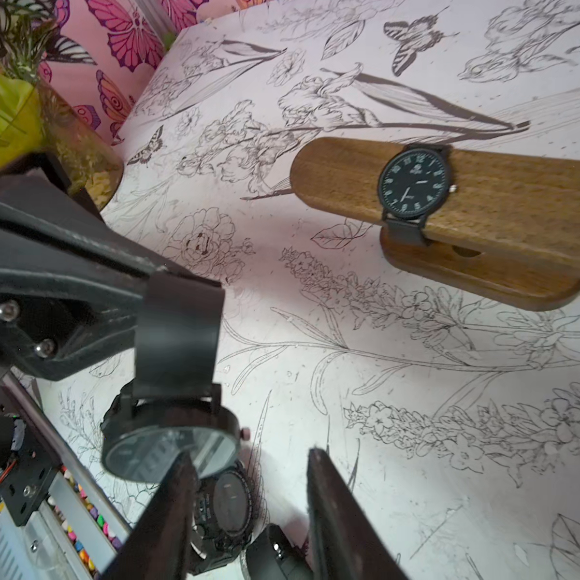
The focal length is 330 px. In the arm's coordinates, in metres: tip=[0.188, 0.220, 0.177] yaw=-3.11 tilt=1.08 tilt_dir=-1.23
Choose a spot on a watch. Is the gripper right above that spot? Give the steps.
Watch: pixel (165, 437)
Where the gripper would land: (374, 482)
Offset right in the image ≈ -0.010 m
Offset up in the image ≈ 0.005 m
Image right, in the arm's axes = (cos(yaw), sin(yaw)) = (cos(-3.11), sin(-3.11)) = (-1.000, -0.032)
Image up, in the arm's axes = (-sin(yaw), cos(yaw)) = (0.032, -1.000)
Move = offset right * image right + offset up * image up = -0.010 * (-1.000, -0.032) + 0.005 * (0.032, -1.000) = (0.010, -0.005) m
Target = tip + move = (0.188, 0.220) + (0.010, -0.005) = (0.198, 0.215) m
Length of the move = sqrt(0.010^2 + (-0.005)^2) = 0.011 m
Lined up (within 0.02 m)? 0.011 < 0.02, so yes
